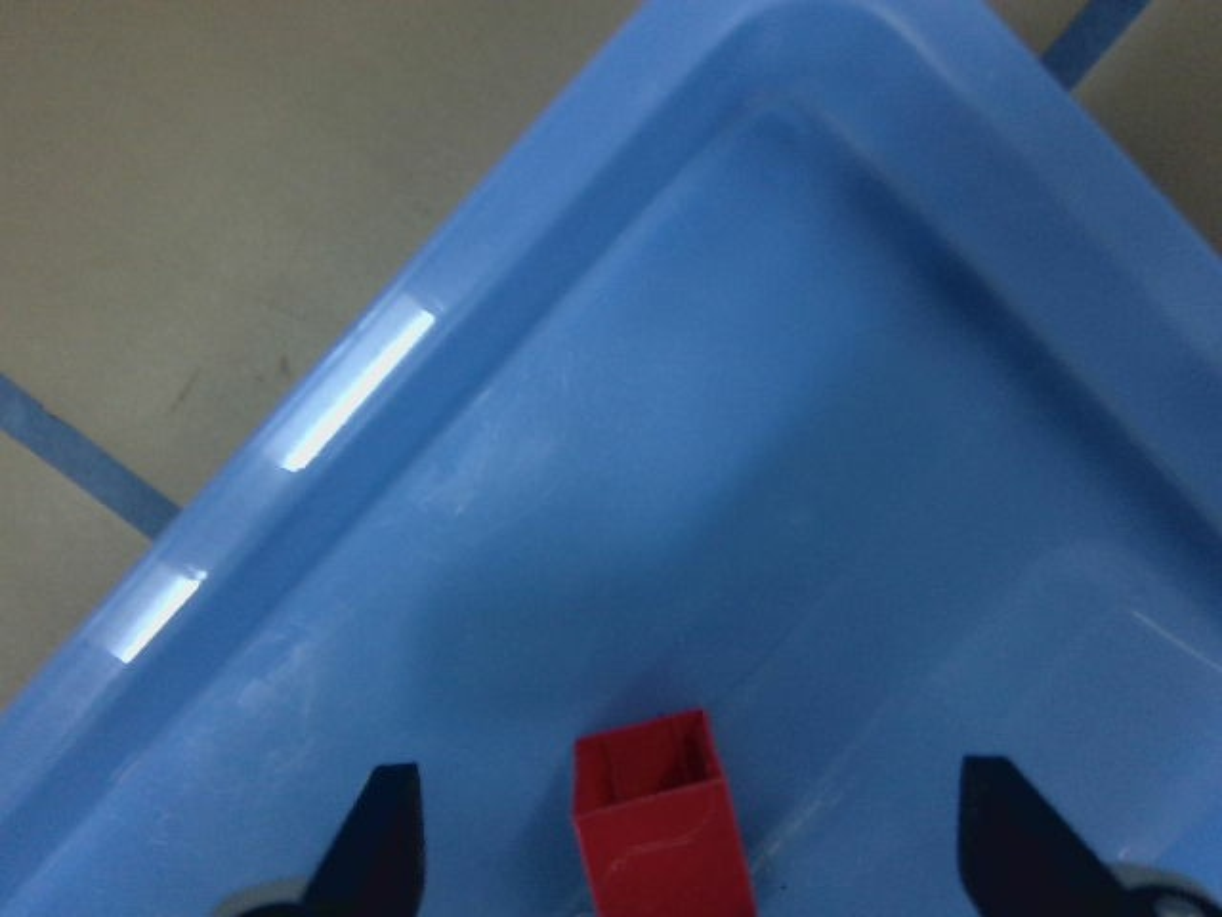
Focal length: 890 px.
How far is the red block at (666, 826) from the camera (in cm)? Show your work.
Physical span ≈ 2.9 cm
Edge pixels: (580, 847), (732, 811)
Span in pixels = √((732 - 580)² + (847 - 811)²) = 156 px
Distance = focal length × physical span / span in pixels = 890 × 2.9 / 156 = 16.5 cm
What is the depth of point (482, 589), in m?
0.199
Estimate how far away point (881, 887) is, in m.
0.215
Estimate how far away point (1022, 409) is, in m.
0.197
